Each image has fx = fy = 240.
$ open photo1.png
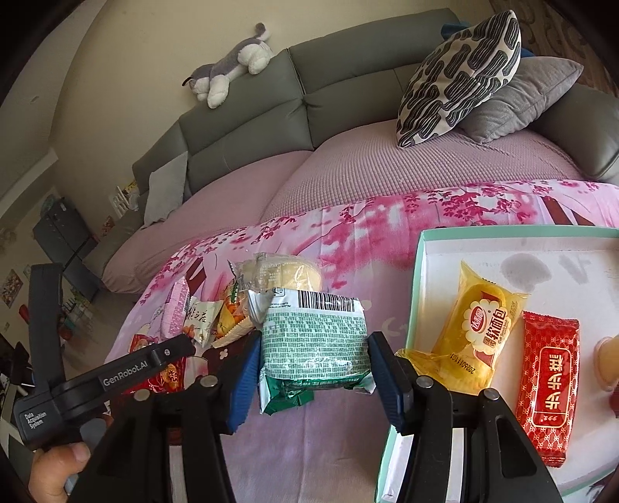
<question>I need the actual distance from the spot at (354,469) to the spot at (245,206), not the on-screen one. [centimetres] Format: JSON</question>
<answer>{"estimate_cm": 62.0}</answer>
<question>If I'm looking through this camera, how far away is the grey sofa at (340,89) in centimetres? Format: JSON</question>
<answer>{"estimate_cm": 70.8}</answer>
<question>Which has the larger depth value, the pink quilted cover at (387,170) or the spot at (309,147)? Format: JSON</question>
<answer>{"estimate": "spot at (309,147)"}</answer>
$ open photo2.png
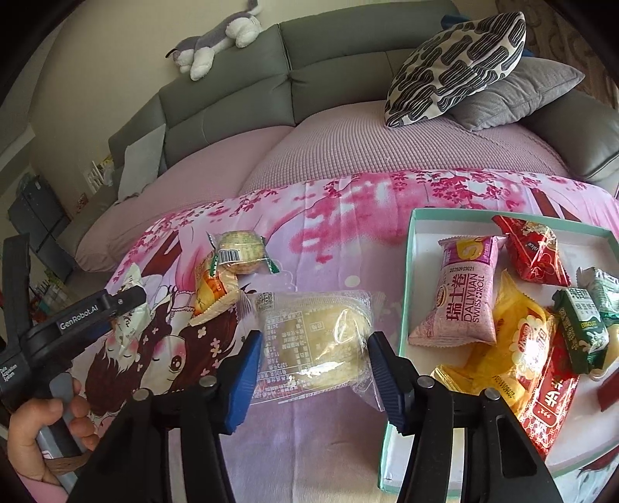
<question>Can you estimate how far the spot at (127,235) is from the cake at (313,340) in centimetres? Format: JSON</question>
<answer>{"estimate_cm": 87.8}</answer>
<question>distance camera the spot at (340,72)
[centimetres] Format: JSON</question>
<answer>{"estimate_cm": 63.3}</answer>
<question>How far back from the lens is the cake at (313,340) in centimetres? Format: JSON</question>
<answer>{"estimate_cm": 10.4}</answer>
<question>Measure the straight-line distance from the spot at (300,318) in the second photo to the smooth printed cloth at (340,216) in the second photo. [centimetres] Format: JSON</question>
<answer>{"estimate_cm": 19.8}</answer>
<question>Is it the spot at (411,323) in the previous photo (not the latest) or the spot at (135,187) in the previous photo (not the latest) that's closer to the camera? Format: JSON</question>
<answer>{"estimate": "spot at (411,323) in the previous photo (not the latest)"}</answer>
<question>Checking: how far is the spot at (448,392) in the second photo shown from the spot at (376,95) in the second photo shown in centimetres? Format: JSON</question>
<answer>{"estimate_cm": 90.1}</answer>
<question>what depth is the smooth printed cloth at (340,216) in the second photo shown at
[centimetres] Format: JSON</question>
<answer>{"estimate_cm": 28.0}</answer>
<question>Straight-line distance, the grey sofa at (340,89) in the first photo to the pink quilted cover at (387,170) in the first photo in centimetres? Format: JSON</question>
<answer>{"estimate_cm": 61.1}</answer>
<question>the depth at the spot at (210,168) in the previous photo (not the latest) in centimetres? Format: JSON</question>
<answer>{"estimate_cm": 103.2}</answer>
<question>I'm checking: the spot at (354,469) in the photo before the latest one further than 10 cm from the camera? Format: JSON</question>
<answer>{"estimate": true}</answer>
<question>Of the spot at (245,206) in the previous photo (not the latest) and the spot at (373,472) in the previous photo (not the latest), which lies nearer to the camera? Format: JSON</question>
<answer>{"estimate": "spot at (373,472) in the previous photo (not the latest)"}</answer>
